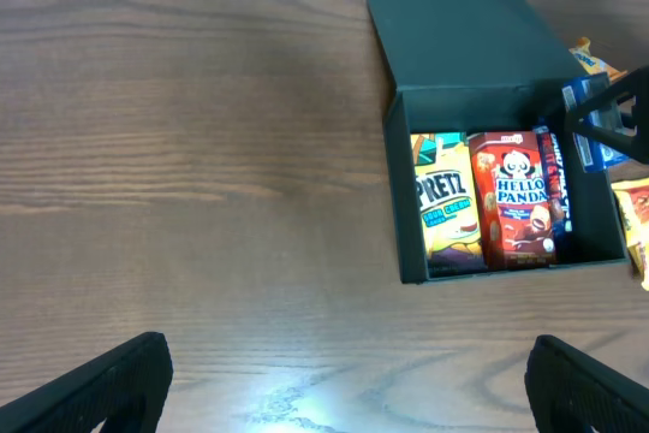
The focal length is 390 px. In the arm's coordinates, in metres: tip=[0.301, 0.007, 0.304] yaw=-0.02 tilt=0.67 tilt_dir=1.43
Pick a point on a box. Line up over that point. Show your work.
Box: at (482, 66)
Going straight down, the gripper lands at: (313, 312)
Gap right in the image ≈ 0.163 m
Gap up in the image ≈ 0.246 m
Image right, in the arm's axes = (cos(yaw), sin(yaw)) = (cos(-0.02), sin(-0.02)) = (1.000, -0.020)
Image up, in the arm's axes = (-sin(yaw), cos(yaw)) = (0.020, 1.000)
Move = gap right × image right + gap up × image up = 0.163 × (1.000, -0.020) + 0.246 × (0.020, 1.000) = (0.168, 0.243) m
Target = tip + move = (0.301, 0.007) + (0.168, 0.243) = (0.469, 0.250) m
Distance to move = √(0.168² + 0.243²) = 0.295 m
Lined up before moving (within 0.02 m)? 0.295 ≥ 0.02, so no
